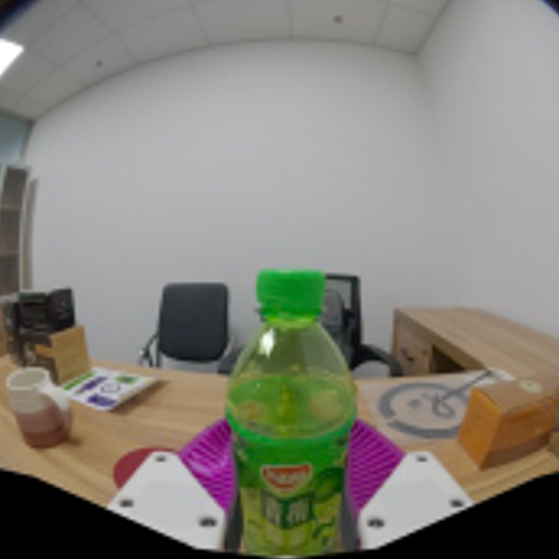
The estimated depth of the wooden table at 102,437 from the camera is 0.8 feet.
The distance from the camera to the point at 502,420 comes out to 0.6 feet.
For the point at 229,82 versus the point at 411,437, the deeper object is the point at 229,82.
